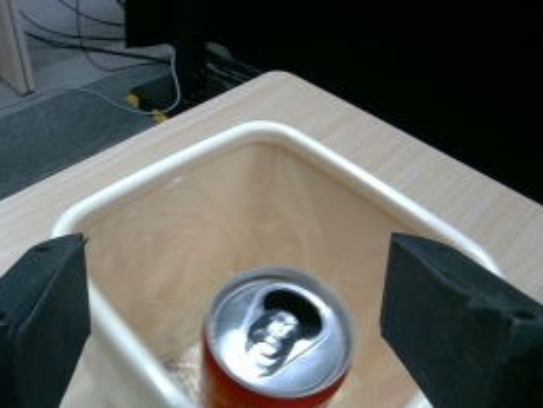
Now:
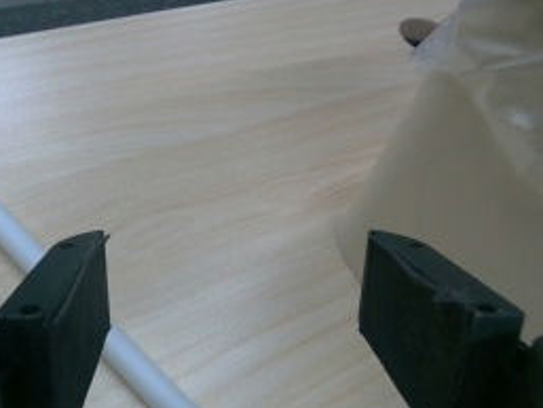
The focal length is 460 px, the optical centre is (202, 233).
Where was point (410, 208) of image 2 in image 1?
hidden
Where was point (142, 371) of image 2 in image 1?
out of view
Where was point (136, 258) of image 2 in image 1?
out of view
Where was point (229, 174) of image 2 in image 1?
hidden
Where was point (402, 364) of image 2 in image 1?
on the gripper
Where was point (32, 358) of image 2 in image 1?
on the gripper
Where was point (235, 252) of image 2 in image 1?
out of view
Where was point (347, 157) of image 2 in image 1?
hidden
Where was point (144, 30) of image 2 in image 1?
out of view
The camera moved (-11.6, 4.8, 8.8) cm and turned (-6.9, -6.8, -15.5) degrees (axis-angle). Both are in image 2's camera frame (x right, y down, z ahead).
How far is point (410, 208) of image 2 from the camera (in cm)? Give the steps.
Match in image 1: hidden, so can't triangulate
Estimated depth ≈ 17.6 cm
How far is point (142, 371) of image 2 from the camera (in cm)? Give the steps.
Match in image 1: out of view, so can't triangulate
Estimated depth ≈ 17.5 cm
